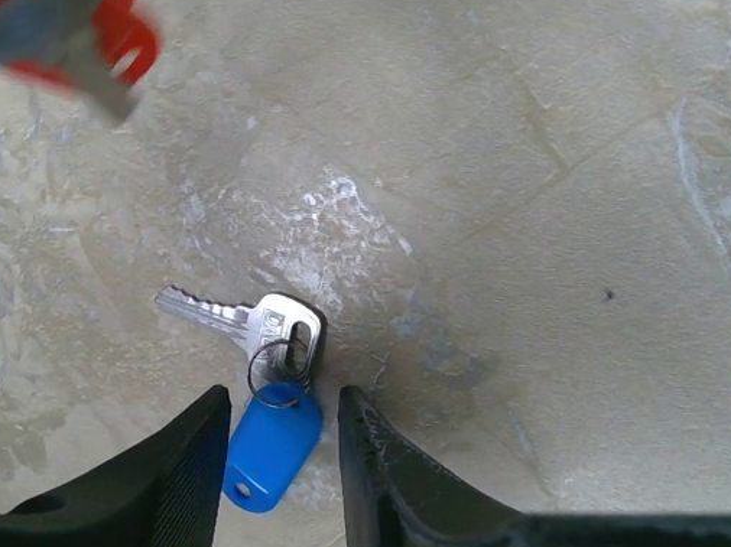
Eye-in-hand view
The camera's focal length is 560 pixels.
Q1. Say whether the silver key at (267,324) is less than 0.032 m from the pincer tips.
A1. Yes

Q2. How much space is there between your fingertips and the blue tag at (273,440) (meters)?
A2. It's 0.011 m.

